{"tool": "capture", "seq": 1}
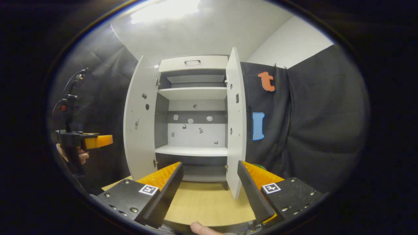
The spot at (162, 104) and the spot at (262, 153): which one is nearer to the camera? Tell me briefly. the spot at (162, 104)
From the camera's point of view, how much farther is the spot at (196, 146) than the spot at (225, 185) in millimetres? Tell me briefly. Around 279 mm deeper.
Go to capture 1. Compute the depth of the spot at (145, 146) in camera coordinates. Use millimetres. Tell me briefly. Close to 470 mm.
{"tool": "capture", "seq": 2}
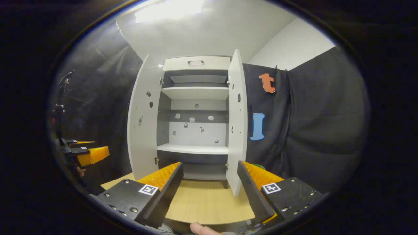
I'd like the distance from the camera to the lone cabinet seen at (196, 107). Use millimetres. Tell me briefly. Around 918 mm.
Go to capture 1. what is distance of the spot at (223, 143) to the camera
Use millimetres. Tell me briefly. 882 mm from the camera.
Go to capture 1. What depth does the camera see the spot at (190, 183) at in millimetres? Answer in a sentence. Its depth is about 672 mm.
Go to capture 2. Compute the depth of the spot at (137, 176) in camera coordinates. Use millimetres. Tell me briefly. Roughly 333 mm.
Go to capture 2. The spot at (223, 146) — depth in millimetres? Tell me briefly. Roughly 893 mm.
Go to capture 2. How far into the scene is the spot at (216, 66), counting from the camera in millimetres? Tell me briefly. About 646 mm from the camera.
